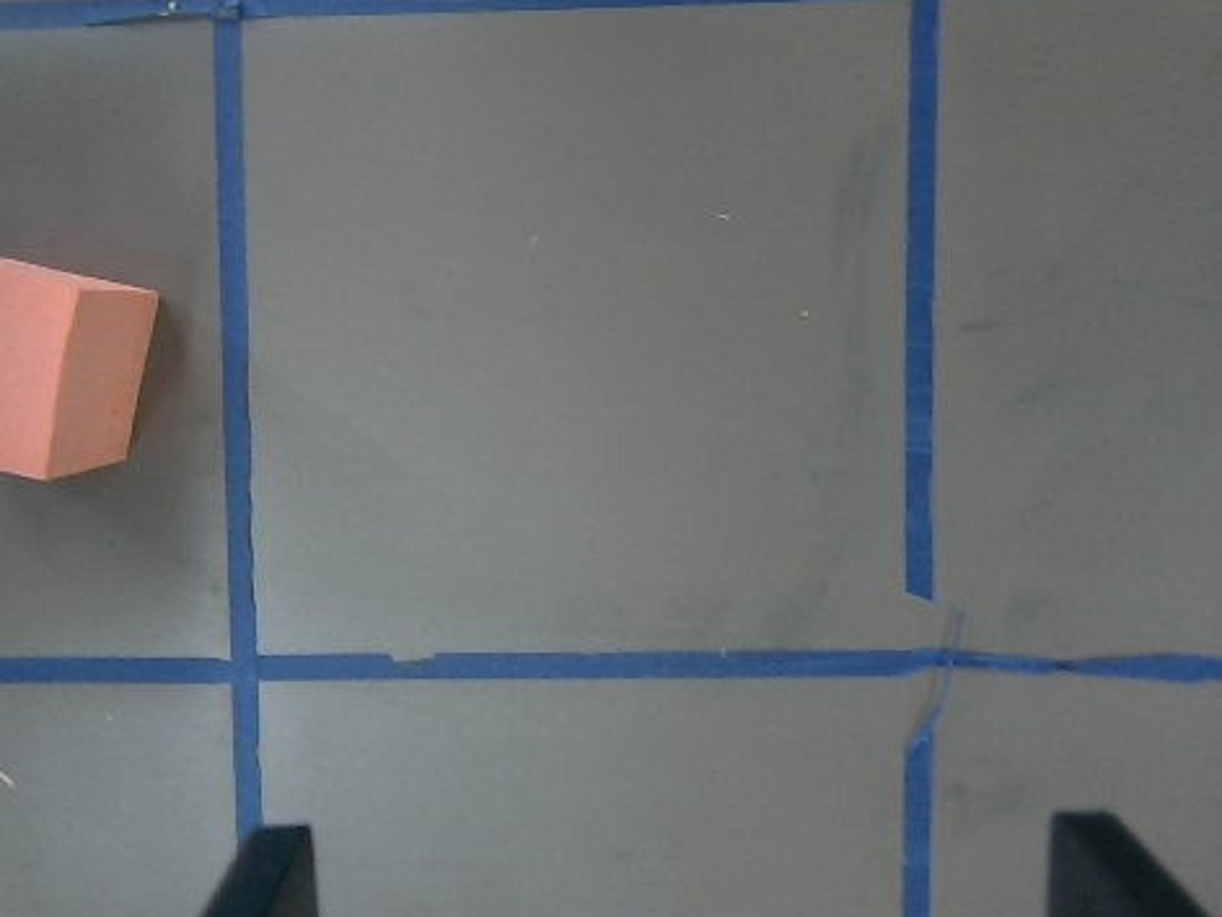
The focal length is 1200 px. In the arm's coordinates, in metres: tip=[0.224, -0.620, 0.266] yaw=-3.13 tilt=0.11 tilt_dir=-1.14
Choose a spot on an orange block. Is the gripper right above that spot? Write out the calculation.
Orange block: at (14, 358)
Going straight down, the gripper lands at: (660, 570)
Offset right in the picture ≈ -0.199 m
Offset up in the picture ≈ 0.079 m
Picture right, in the arm's axes = (cos(yaw), sin(yaw)) = (cos(-3.13), sin(-3.13)) = (-1.000, -0.012)
Picture up, in the arm's axes = (-sin(yaw), cos(yaw)) = (0.012, -1.000)
Move = offset right · picture right + offset up · picture up = -0.199 · (-1.000, -0.012) + 0.079 · (0.012, -1.000) = (0.200, -0.077) m
Goal = tip + move = (0.224, -0.620) + (0.200, -0.077) = (0.424, -0.697) m
Length of the move = √(0.200² + (-0.077)²) = 0.214 m
Lined up (within 0.02 m)? 0.214 ≥ 0.02, so no
